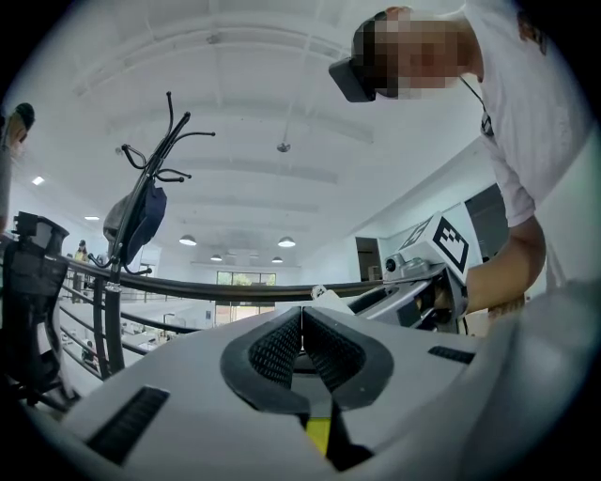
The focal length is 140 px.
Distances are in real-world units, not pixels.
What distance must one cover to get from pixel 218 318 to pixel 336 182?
7.735 meters

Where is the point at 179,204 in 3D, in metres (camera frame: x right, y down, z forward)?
(-4.288, -1.277, 4.032)

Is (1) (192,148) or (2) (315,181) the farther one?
(2) (315,181)

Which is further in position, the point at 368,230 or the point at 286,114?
the point at 368,230

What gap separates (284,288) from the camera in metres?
0.605

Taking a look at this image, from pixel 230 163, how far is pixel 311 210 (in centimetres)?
312.4

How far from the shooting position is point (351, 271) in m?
4.097

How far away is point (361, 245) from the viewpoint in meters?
4.648

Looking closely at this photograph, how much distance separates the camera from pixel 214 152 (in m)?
2.831

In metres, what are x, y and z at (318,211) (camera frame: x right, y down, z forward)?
(0.652, -1.090, 5.306)

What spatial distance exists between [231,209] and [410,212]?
19.722ft

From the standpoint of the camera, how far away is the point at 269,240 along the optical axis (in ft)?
21.254

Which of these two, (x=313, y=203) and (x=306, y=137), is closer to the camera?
(x=306, y=137)

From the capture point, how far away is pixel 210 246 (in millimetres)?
6084

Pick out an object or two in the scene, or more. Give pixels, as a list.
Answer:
- yellow box (318,434)

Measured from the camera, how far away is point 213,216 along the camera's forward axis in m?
4.830

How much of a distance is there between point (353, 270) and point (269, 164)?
12.571 feet

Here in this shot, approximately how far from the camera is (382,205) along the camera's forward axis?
2.623m
